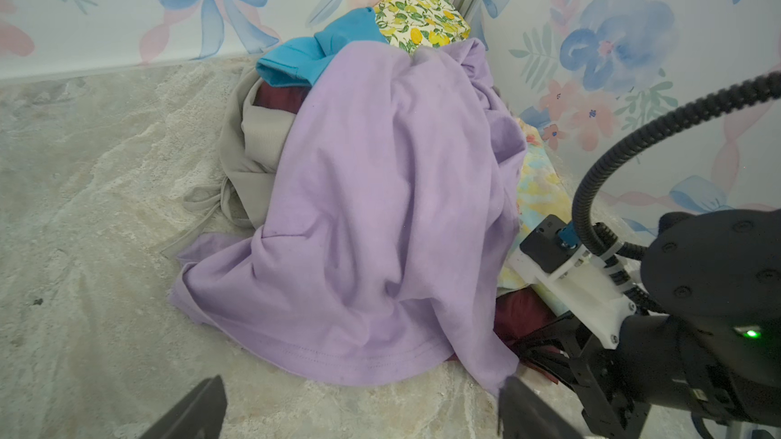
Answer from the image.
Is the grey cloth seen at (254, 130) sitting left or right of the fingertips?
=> Left.
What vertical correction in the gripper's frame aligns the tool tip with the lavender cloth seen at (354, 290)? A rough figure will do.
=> Down: 6 centimetres.
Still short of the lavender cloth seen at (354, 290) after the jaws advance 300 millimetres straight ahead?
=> No.
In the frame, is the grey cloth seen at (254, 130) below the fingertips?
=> No.
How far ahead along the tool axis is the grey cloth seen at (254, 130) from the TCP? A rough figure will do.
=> 17 centimetres.
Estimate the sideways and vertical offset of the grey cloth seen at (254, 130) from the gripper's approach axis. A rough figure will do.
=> Left: 8 centimetres, then up: 4 centimetres.
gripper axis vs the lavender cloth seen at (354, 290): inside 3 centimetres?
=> No.
